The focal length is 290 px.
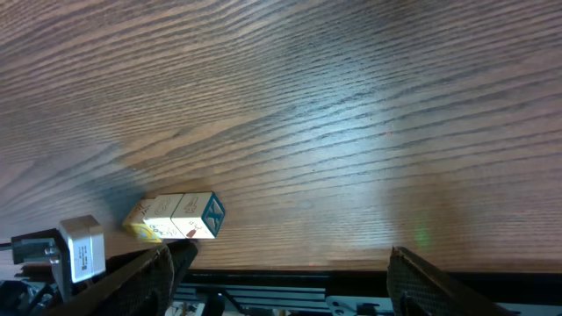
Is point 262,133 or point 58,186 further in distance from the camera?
point 58,186

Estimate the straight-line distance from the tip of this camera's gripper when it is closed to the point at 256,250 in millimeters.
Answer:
226

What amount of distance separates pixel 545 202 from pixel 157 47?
271 millimetres

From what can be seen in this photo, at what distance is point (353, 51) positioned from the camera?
15.0cm

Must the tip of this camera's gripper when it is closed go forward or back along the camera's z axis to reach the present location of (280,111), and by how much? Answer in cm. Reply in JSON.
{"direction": "forward", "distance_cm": 8.9}

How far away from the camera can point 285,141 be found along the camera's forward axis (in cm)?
20.0

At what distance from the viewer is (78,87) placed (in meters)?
0.20

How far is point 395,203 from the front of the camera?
218 millimetres

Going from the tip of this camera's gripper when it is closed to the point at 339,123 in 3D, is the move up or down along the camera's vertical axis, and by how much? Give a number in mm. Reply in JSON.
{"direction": "up", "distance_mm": 56}

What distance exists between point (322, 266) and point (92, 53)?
27.6cm

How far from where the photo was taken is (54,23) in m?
0.17

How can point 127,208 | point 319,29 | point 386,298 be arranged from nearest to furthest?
point 319,29, point 386,298, point 127,208

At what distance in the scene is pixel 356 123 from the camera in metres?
0.18

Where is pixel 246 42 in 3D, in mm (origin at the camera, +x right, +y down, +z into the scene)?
(-18, -64, 158)

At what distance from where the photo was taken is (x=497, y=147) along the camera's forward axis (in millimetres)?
170

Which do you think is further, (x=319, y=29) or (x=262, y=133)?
(x=262, y=133)

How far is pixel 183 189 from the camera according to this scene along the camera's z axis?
0.26 meters

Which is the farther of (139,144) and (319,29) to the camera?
(139,144)

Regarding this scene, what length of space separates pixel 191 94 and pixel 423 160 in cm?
15.9

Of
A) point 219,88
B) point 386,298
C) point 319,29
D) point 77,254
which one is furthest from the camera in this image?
point 386,298

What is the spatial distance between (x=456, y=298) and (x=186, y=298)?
396mm

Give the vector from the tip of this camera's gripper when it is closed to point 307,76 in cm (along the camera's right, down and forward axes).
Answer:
(1.7, -8.1, 7.0)

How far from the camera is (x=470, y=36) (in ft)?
0.44

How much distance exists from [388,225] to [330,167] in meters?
0.08

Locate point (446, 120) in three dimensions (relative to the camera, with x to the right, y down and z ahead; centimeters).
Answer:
(9.8, -2.1, 16.5)

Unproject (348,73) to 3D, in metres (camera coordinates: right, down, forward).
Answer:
(0.039, -0.047, 0.158)

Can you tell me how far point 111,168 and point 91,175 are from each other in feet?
0.10
